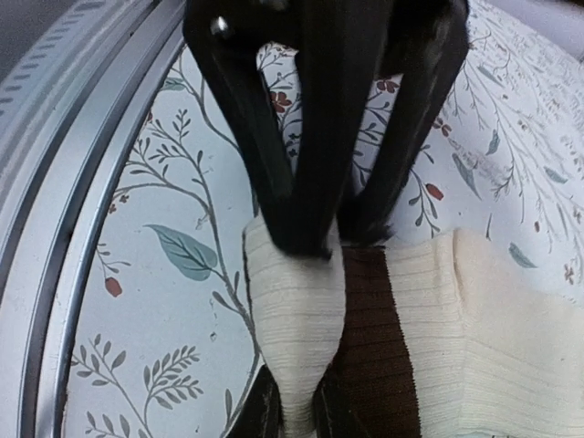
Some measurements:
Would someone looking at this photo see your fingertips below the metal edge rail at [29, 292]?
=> Yes.
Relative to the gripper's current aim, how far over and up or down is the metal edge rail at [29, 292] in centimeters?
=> 11.1 centimetres left; 1.8 centimetres up.
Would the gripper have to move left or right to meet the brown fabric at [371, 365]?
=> Right.
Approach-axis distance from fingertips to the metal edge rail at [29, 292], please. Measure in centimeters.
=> 1.0 centimetres.
